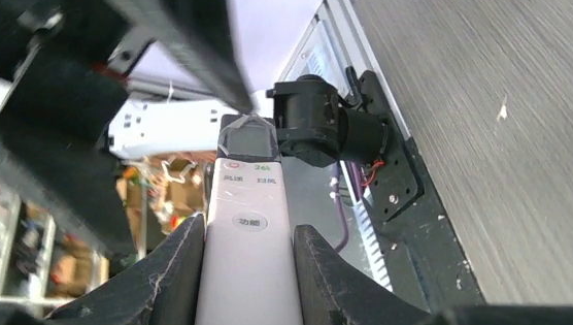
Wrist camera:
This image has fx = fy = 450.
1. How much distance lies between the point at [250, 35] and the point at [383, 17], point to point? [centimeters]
26.7 cm
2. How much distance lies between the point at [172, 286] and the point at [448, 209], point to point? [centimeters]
40.5 cm
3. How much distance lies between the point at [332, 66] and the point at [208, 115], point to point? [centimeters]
27.4 cm
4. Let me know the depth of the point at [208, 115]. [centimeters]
49.2 cm
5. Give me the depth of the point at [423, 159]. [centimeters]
49.6 cm
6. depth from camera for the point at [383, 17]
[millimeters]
602 mm
